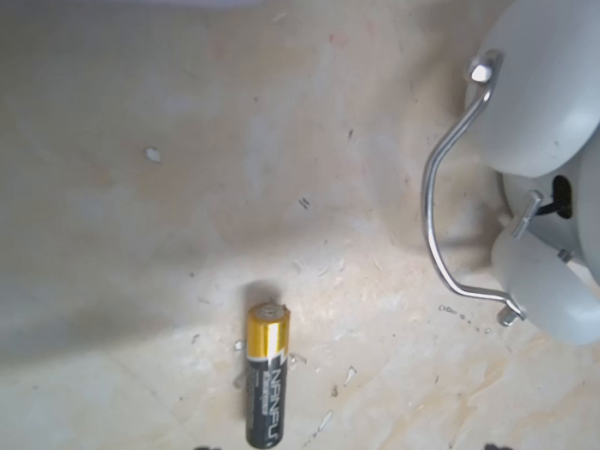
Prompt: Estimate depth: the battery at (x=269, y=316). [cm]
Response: The distance from the camera to the battery at (x=269, y=316) is 11.7 centimetres.

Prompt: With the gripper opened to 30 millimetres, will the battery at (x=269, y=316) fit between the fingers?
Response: yes

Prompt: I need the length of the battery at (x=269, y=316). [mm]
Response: Along its longest axis, the battery at (x=269, y=316) measures 50 millimetres.

